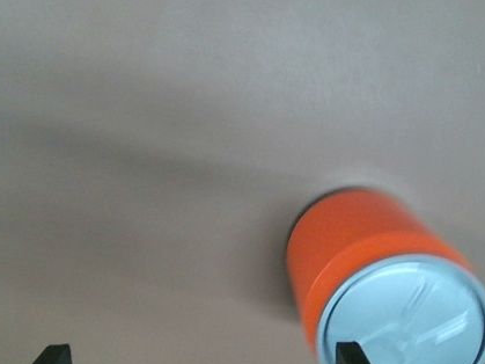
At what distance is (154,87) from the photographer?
0.57m

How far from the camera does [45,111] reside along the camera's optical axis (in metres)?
0.58

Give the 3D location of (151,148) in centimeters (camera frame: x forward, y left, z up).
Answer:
(59.1, 12.1, 4.4)

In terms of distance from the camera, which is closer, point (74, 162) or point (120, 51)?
point (120, 51)

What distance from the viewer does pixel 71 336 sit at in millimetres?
664

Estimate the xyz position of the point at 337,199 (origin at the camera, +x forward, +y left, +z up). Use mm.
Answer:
(573, -121, -21)

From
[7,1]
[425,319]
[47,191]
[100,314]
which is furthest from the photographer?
[100,314]

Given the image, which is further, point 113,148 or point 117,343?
point 117,343

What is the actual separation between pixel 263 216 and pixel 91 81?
0.29m

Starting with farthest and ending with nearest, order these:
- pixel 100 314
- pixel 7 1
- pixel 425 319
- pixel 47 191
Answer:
pixel 100 314 → pixel 47 191 → pixel 7 1 → pixel 425 319

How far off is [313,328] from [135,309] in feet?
1.02

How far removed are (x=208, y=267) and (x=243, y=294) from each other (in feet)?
0.21

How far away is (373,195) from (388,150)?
64 mm

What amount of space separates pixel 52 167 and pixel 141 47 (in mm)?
202

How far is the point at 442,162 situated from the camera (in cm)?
59.2

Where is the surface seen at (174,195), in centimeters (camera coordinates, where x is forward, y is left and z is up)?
(60.7, 9.3, -1.8)

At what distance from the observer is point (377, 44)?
0.56m

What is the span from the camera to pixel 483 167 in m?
0.59

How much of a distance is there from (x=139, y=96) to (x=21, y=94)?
0.508 ft

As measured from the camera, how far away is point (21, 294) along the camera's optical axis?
2.123 ft

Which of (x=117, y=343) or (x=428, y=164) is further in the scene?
(x=117, y=343)

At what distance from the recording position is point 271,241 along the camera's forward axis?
2.043 feet

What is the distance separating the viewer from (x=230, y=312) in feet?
2.13
